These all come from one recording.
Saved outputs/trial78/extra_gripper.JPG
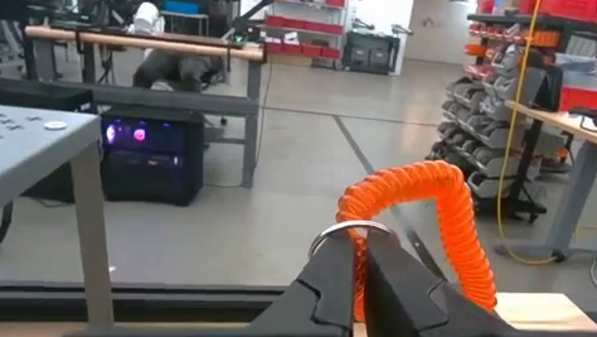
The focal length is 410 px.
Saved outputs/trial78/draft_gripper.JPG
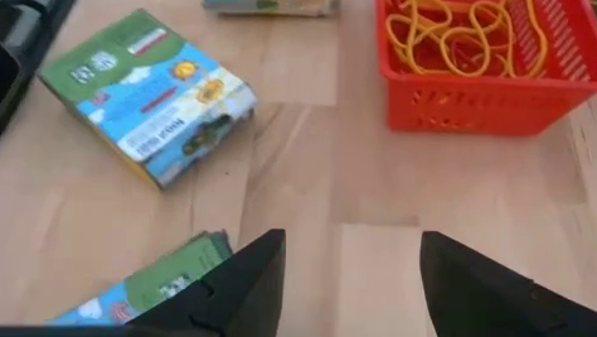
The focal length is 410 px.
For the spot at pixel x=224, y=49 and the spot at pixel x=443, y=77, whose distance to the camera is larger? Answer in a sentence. My answer is the spot at pixel x=224, y=49.
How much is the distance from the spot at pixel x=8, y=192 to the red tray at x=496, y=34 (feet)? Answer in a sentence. The distance is about 1.0ft.
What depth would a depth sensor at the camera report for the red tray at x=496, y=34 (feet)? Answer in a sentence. The red tray at x=496, y=34 sits about 0.9ft away.
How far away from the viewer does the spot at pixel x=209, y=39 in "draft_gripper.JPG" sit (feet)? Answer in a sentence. I'd estimate 0.9ft.
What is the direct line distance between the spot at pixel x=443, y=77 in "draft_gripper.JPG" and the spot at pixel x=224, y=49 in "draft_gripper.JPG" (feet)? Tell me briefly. Just about 0.5ft.
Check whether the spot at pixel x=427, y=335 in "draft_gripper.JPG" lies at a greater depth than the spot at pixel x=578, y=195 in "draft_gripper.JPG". No
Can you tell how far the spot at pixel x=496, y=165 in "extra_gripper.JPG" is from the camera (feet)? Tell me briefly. Looks like 7.9ft.
